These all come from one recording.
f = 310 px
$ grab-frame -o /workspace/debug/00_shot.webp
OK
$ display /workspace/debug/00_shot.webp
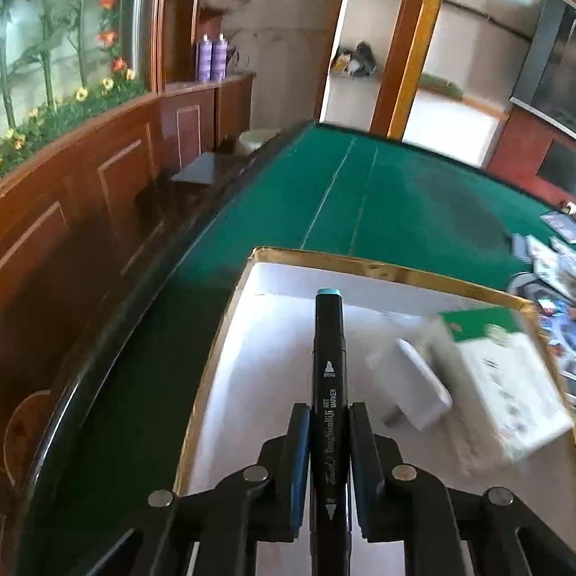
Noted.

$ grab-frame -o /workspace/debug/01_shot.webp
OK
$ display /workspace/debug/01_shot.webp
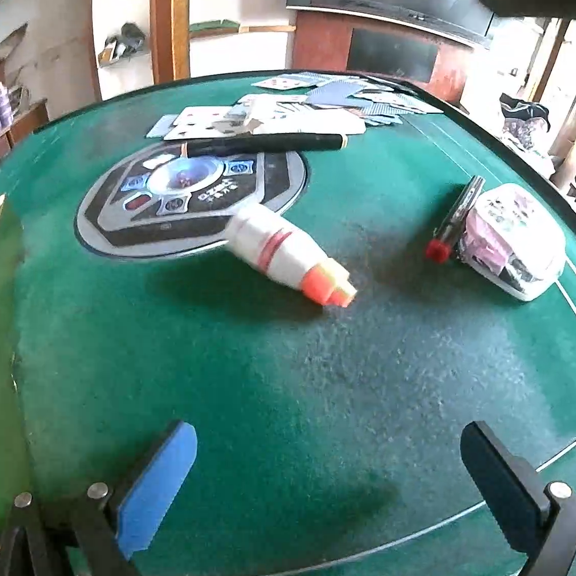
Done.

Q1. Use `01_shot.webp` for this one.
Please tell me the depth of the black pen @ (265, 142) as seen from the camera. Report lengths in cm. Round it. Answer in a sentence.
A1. That's 23 centimeters.

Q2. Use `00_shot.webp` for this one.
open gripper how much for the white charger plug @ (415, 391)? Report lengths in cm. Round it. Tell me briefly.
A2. Maybe 3 centimeters.

